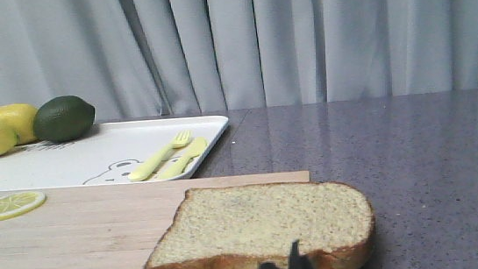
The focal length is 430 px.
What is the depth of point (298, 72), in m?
0.76
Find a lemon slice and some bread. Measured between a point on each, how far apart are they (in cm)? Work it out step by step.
Lemon slice: pixel (16, 203), depth ~ 40.4 cm
Bread: pixel (226, 230), depth ~ 28.6 cm
Difference across the image ~ 20.9 cm
Depth difference = 40.4 - 28.6 = 11.8 cm
Total distance = sqrt(difference across the image**2 + depth difference**2) = sqrt(20.9**2 + 11.8**2) = 24.0 cm
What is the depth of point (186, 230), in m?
0.29
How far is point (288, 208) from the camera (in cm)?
30.5
